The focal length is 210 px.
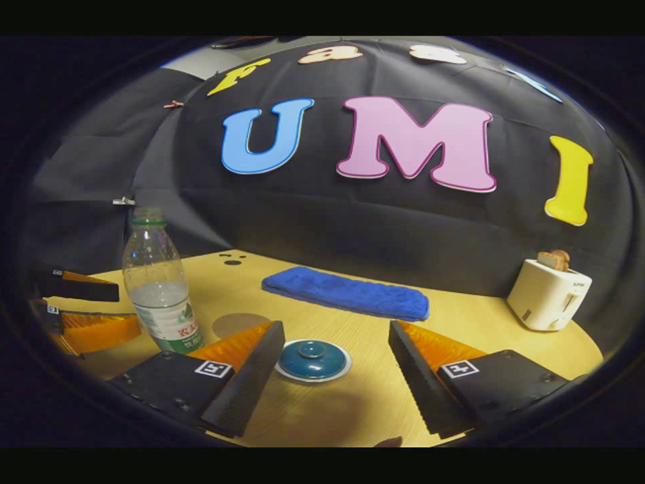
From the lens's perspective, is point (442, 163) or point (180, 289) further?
point (442, 163)

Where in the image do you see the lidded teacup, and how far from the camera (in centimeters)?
[313, 359], 17.1 centimeters

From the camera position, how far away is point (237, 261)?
0.565 meters

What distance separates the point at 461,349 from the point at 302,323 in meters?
0.260

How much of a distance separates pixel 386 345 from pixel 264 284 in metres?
0.275

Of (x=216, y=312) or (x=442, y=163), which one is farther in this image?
(x=442, y=163)

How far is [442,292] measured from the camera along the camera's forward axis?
453 millimetres

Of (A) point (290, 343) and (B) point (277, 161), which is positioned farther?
(B) point (277, 161)

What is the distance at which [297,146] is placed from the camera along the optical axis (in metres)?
0.476

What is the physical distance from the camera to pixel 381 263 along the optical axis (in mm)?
503

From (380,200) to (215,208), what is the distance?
51.6 centimetres

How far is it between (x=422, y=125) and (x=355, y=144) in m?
0.177

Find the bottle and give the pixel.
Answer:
(161, 288)

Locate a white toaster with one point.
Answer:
(547, 288)

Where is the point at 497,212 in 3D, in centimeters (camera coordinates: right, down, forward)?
(42.0, -9.7, 34.1)

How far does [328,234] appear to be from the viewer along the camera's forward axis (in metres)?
0.531

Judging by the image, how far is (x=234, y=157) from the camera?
1.699ft

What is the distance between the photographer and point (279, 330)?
5.24 inches

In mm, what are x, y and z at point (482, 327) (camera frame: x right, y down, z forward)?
(318, 186, 269)

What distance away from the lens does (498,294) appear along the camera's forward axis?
390 mm
